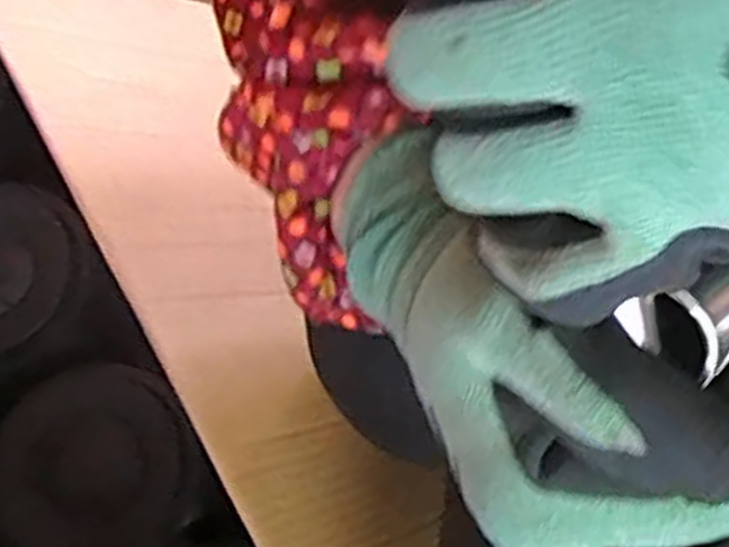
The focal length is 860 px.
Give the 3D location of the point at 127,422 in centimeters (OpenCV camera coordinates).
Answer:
(-13.6, 8.8, 53.5)

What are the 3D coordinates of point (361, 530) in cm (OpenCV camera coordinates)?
(0.1, 14.4, 48.8)

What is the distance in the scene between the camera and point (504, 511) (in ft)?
0.63

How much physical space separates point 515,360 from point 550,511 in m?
0.04

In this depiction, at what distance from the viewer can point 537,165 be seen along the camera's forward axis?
15.5 cm

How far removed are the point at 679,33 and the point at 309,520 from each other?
14.99 inches

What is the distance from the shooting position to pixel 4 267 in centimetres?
55.7

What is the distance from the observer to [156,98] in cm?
63.1

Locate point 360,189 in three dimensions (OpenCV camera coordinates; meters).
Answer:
(0.000, -0.024, 0.248)

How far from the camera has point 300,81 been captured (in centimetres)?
25.2

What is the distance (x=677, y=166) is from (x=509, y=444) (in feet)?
0.25

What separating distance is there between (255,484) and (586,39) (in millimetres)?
363

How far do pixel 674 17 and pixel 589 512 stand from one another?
0.11 metres

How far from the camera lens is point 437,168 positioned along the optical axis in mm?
172

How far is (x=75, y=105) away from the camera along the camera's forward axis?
0.56 meters

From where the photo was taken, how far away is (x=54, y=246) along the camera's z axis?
0.55m

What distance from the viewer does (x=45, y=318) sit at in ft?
1.80
